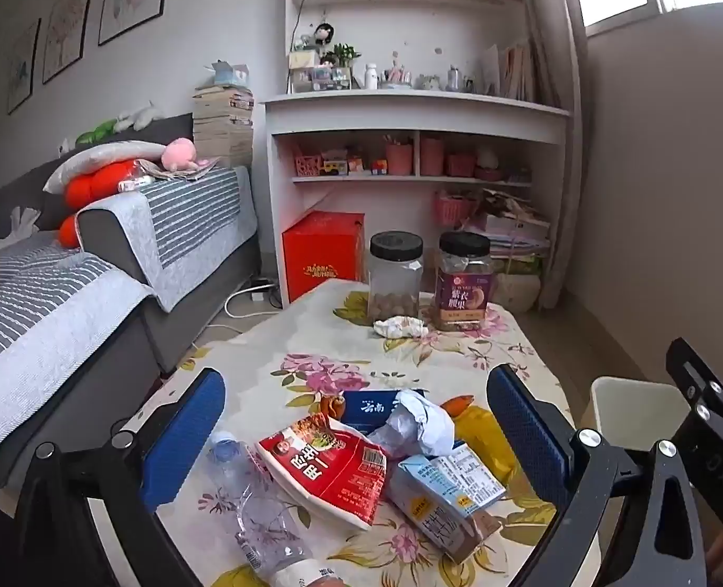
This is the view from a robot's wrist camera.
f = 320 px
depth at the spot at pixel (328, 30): 101.0 centimetres.
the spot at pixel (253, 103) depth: 116.4 centimetres.
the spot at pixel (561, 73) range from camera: 72.9 centimetres.
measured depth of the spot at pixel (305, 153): 121.9 centimetres.
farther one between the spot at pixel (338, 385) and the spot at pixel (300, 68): The spot at pixel (300, 68).
